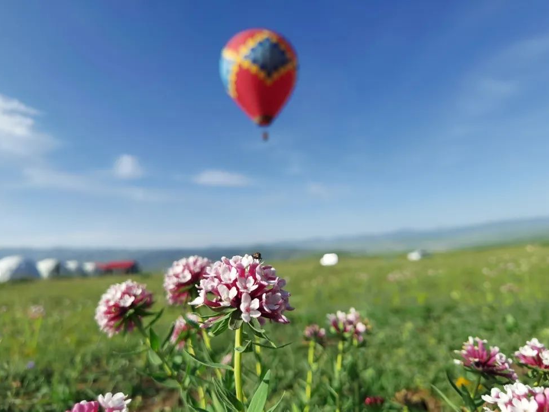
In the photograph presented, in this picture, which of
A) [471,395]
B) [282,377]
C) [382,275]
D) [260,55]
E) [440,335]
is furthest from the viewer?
[260,55]

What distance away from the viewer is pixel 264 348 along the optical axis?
403 centimetres

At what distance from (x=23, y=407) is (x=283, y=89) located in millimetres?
19625

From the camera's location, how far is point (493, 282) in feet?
30.5

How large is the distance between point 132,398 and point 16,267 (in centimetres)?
4783

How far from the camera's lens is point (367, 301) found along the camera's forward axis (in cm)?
819

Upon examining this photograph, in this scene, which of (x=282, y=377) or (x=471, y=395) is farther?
(x=282, y=377)

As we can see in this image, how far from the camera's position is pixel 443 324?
5932mm

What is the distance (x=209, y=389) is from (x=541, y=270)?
10.9m

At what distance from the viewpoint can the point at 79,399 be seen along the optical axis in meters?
3.62

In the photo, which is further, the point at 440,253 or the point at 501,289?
the point at 440,253

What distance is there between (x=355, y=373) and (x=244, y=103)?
19880 millimetres

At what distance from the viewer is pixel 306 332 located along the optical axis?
302cm

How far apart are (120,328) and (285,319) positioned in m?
1.57

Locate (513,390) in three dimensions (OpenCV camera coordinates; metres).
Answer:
(0.94, 0.72, 1.36)

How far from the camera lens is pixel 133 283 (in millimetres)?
2609

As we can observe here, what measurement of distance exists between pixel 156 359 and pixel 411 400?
2321mm

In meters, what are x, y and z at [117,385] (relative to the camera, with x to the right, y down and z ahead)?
(-1.79, 2.05, 4.07)

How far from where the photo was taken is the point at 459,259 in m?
17.5

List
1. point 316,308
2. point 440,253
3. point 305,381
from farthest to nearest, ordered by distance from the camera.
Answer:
point 440,253 > point 316,308 > point 305,381

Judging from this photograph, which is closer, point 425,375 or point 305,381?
point 305,381

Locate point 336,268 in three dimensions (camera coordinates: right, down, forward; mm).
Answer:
(3055, 3081, 17252)

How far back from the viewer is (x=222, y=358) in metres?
3.38
